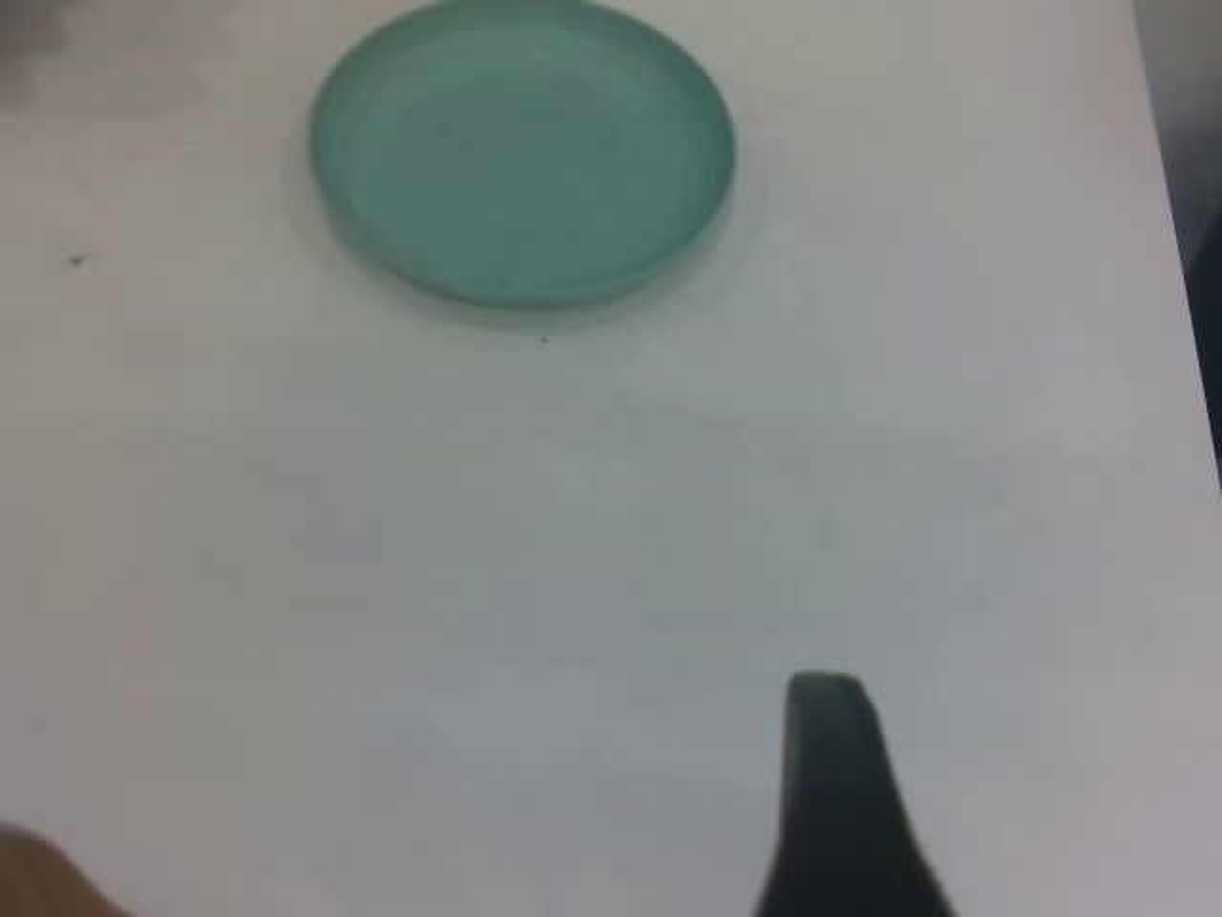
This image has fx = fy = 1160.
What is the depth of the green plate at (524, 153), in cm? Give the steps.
True size ≈ 20.3 cm
Edges: (312, 153), (734, 153)
Size in the image = 734 - 312 = 422 px
Depth = focal length · true size / size in the image = 1160 · 20.3 / 422 = 55.8 cm
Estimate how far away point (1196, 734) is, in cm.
45.1
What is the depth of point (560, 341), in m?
0.53
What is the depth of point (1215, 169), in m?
0.95
